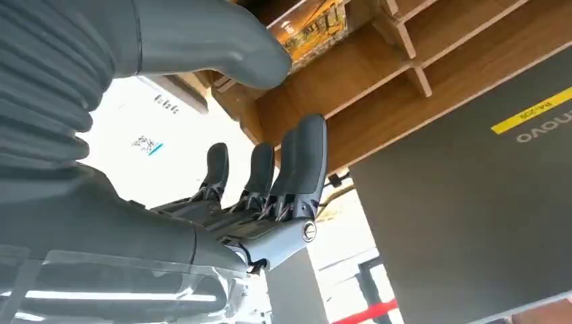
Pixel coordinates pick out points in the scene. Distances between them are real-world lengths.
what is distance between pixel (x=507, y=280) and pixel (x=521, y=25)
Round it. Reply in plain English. Pixel (x=507, y=280) and pixel (x=521, y=25) sit about 16 centimetres from each other.
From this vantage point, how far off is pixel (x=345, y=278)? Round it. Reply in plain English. In this image, the depth of pixel (x=345, y=278) is roughly 323 centimetres.
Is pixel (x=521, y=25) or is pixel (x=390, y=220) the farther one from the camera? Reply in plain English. Between pixel (x=521, y=25) and pixel (x=390, y=220), the greater distance from the camera belongs to pixel (x=390, y=220).
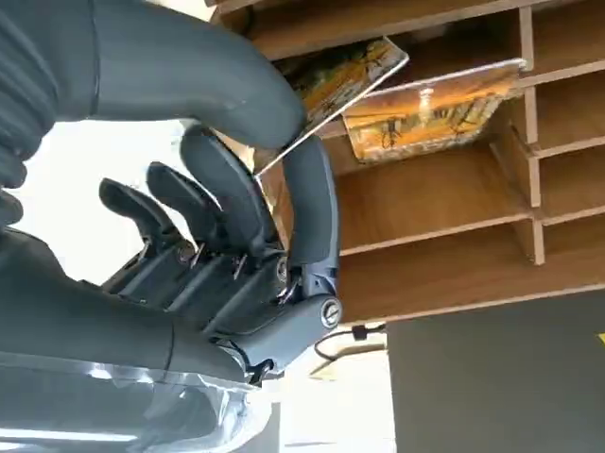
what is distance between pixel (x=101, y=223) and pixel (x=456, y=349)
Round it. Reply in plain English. Pixel (x=101, y=223) and pixel (x=456, y=349) sit about 29 centimetres from each other.
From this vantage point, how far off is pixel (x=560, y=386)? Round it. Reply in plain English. In this image, the depth of pixel (x=560, y=386) is roughly 25 centimetres.
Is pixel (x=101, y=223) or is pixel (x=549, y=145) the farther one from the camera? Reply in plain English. Between pixel (x=101, y=223) and pixel (x=549, y=145), the greater distance from the camera belongs to pixel (x=101, y=223).
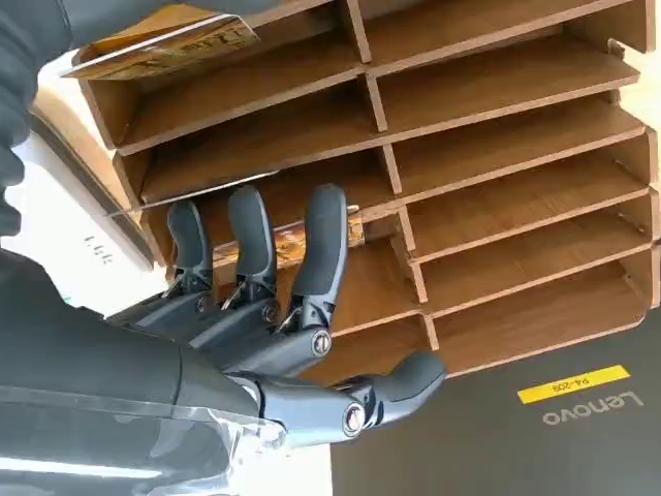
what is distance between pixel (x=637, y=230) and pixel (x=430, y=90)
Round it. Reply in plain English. Pixel (x=637, y=230) and pixel (x=430, y=90) sit about 11 centimetres from each other.
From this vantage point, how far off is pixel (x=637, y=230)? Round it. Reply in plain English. In this image, the depth of pixel (x=637, y=230) is roughly 20 centimetres.
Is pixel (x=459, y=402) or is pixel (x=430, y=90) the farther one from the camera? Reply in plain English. Between pixel (x=459, y=402) and pixel (x=430, y=90), the greater distance from the camera belongs to pixel (x=459, y=402).
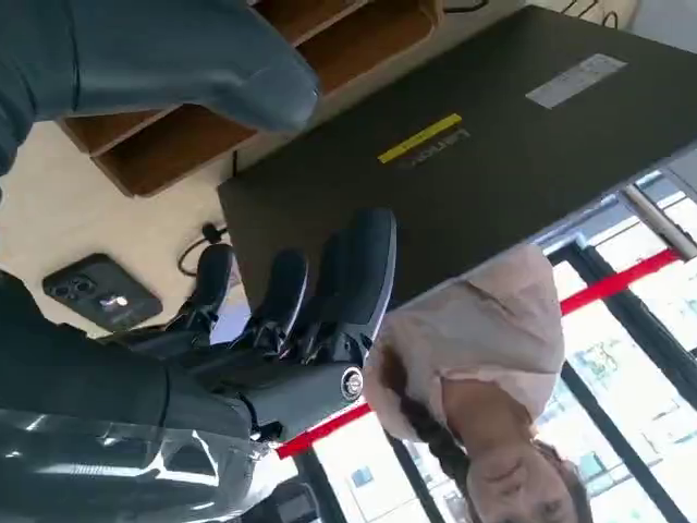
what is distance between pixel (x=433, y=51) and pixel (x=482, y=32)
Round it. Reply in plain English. Pixel (x=433, y=51) and pixel (x=482, y=32) sit about 5 centimetres from each other.
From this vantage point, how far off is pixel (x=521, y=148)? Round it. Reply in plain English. In this image, the depth of pixel (x=521, y=148) is roughly 35 centimetres.
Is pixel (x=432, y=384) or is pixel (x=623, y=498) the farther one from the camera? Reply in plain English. Between pixel (x=432, y=384) and pixel (x=623, y=498), the greater distance from the camera belongs to pixel (x=623, y=498).
